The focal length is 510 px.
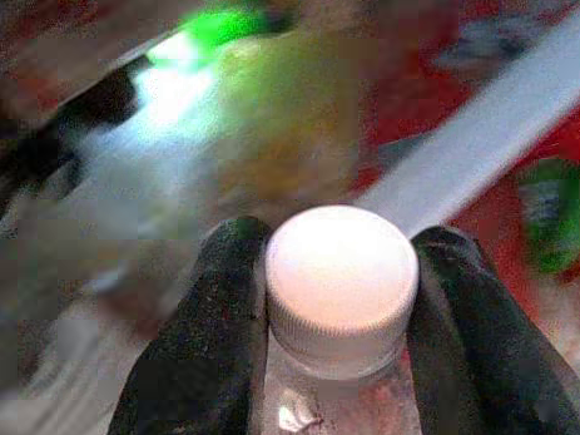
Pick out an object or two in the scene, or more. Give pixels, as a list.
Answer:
- clear plastic bottle (337, 421)

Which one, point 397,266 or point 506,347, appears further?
point 397,266

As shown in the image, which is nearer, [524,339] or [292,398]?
[524,339]

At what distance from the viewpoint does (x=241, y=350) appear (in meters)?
0.065

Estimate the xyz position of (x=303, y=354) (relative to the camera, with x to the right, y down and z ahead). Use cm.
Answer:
(0.2, 2.3, 8.7)

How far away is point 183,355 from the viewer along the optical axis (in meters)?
0.064

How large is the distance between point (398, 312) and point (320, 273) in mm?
14

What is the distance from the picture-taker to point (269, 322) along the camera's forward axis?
8.7cm

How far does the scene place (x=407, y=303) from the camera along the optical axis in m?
0.082

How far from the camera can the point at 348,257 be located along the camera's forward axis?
8.7 centimetres

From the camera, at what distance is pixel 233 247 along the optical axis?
3.43 inches

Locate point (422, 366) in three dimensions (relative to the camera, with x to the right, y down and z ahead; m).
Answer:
(0.022, 0.025, 0.084)

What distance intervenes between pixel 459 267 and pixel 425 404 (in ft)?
0.078

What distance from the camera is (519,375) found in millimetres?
60

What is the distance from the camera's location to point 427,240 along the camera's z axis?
92 millimetres

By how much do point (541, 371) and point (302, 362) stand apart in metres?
0.041
